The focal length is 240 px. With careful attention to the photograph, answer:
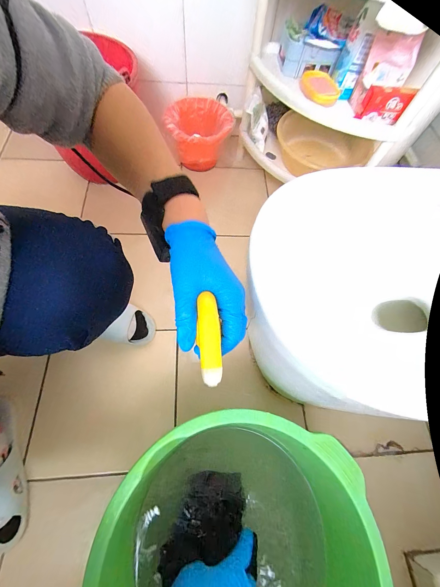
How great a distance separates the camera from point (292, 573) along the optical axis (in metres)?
0.372

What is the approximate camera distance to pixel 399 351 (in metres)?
0.456

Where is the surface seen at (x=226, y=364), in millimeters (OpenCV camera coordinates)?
(16, 178, 610)

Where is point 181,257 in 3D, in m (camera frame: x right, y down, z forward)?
(-0.040, -0.037, 0.253)

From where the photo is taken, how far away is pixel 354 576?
0.345 meters

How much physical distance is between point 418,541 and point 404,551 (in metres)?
0.038

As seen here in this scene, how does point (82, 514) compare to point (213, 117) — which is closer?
point (82, 514)

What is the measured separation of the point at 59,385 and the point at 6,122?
54.8cm

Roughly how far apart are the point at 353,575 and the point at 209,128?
1049 mm

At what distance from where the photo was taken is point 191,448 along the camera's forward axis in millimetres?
455

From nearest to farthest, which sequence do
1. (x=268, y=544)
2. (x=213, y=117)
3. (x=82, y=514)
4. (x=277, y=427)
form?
(x=277, y=427) → (x=268, y=544) → (x=82, y=514) → (x=213, y=117)

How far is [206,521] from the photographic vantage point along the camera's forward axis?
403mm

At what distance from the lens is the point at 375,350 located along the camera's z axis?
466 mm

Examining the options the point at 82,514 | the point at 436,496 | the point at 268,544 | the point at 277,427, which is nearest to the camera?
the point at 277,427

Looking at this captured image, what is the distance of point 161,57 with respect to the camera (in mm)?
785

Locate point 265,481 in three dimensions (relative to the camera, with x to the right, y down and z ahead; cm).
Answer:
(8.2, 33.9, 43.7)

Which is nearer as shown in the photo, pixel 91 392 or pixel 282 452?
pixel 282 452

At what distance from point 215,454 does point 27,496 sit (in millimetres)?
369

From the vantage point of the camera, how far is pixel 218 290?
0.806 ft

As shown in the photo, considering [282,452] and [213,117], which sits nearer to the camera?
[282,452]

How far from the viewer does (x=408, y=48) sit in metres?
0.476

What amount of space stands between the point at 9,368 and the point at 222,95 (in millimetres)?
1010

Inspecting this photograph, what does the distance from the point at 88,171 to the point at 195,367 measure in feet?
2.131
